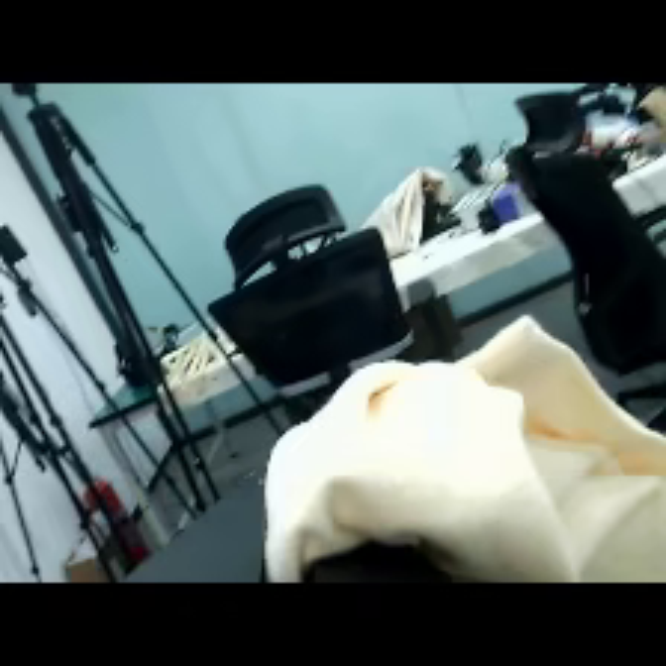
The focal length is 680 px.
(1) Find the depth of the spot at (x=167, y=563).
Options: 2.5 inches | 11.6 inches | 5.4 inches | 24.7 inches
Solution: 5.4 inches
